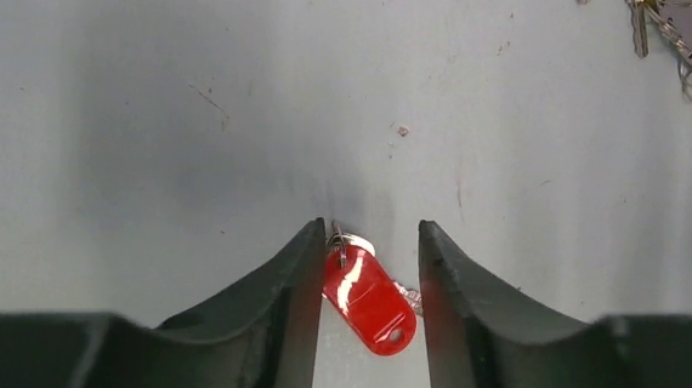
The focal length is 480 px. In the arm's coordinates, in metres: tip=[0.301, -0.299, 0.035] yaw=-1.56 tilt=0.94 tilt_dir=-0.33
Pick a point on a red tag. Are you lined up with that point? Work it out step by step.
Red tag: pixel (359, 287)
Where the gripper would land if lowered straight down: (341, 223)
Error right in the picture ≈ 0.006 m
Error up in the picture ≈ -0.023 m
Picture right, in the arm's axes = (cos(yaw), sin(yaw)) = (cos(-1.56), sin(-1.56)) = (0.011, -1.000)
Picture up, in the arm's axes = (-sin(yaw), cos(yaw)) = (1.000, 0.011)
Move = error right × picture right + error up × picture up = 0.006 × (0.011, -1.000) + (-0.023) × (1.000, 0.011) = (-0.023, -0.006) m
Target = tip + move = (0.301, -0.299) + (-0.023, -0.006) = (0.278, -0.305) m
Distance to move = √((-0.023)² + (-0.006)²) = 0.024 m
Lined up (within 0.02 m)? 0.024 ≥ 0.02, so no
